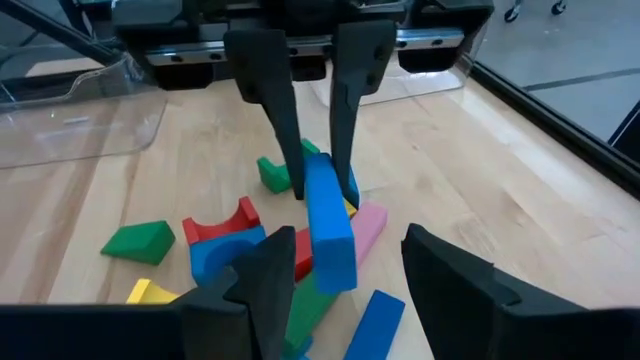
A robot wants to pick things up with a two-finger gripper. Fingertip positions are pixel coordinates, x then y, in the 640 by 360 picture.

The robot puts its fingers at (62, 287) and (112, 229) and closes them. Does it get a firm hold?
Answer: No

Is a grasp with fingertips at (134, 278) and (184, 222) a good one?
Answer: Yes

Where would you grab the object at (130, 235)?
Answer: [[121, 274], [160, 218]]

